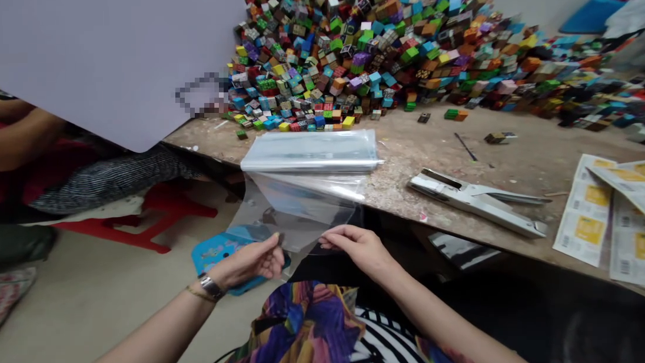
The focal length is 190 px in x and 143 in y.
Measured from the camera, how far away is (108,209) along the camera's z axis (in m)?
0.68

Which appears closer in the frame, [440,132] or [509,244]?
[509,244]

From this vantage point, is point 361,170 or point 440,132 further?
point 440,132

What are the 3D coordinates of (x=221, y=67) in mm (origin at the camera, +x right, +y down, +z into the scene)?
(-357, -536, 635)

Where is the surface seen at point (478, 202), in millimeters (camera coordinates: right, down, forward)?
(233, 42, 288)

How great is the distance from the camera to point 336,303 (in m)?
0.23

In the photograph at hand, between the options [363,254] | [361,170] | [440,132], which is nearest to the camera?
[363,254]

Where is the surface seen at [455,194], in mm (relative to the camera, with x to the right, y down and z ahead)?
(205, 26, 296)

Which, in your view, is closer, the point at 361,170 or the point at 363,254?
the point at 363,254

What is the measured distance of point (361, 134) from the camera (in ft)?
1.35

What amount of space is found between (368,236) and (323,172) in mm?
172

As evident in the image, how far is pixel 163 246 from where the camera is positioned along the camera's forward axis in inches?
40.02

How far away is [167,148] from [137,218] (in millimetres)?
1020

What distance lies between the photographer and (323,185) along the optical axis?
13.66 inches

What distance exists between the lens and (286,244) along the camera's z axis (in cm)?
34.0

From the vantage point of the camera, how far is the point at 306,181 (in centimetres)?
35.7

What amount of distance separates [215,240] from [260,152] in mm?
616

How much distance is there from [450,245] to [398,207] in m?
0.69

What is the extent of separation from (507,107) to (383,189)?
439 mm

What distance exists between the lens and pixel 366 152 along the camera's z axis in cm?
38.1

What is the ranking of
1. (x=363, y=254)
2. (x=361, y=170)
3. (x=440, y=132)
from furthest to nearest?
(x=440, y=132) > (x=361, y=170) > (x=363, y=254)

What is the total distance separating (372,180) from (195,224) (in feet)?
3.96

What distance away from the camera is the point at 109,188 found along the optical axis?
601mm
